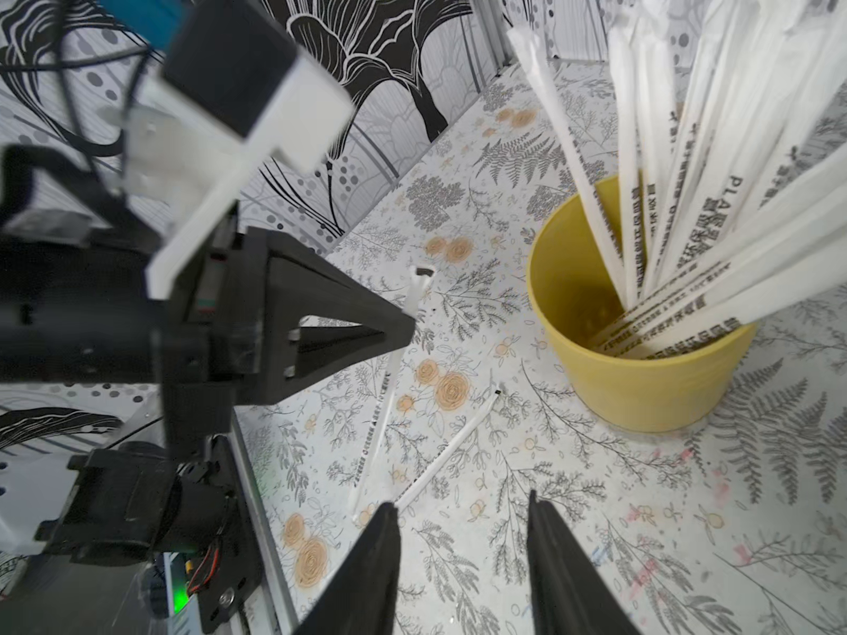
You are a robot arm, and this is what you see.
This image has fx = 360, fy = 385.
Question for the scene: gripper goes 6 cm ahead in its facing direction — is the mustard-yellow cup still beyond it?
Yes
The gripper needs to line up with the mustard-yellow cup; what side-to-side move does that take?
Right: 9.4 cm
